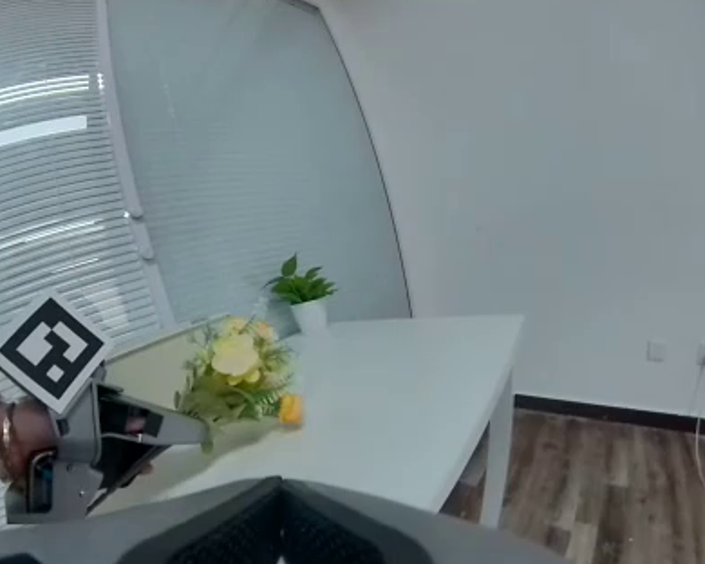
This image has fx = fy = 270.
**What's the distance between the flowers at 234,364 and pixel 55,402?**
15.1 cm

**What's the distance between pixel 422,501 and pixel 42,427?**
27.3 cm

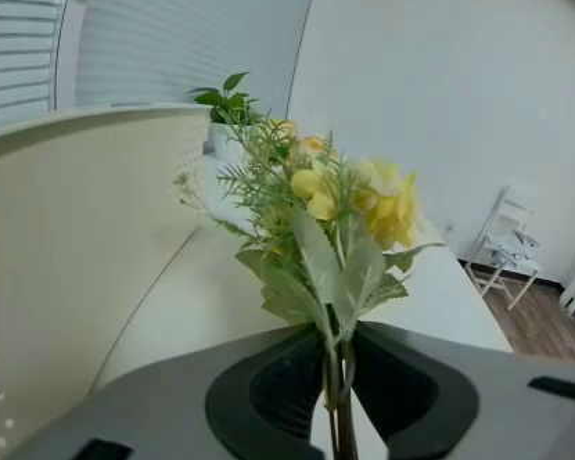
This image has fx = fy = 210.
**What's the distance between pixel 385,125 and pixel 173,204?**
135.1 cm

**What's the distance between pixel 511,132 and pixel 286,38?**
158.3 cm

